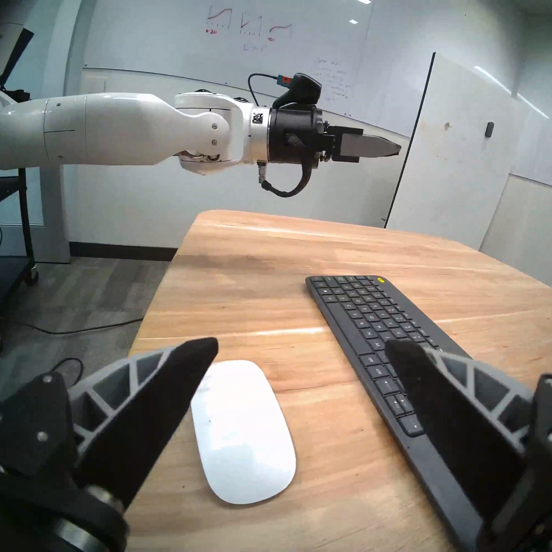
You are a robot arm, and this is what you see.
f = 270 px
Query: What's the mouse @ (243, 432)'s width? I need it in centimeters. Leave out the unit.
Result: 5.8
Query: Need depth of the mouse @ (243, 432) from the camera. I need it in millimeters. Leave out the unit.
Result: 161
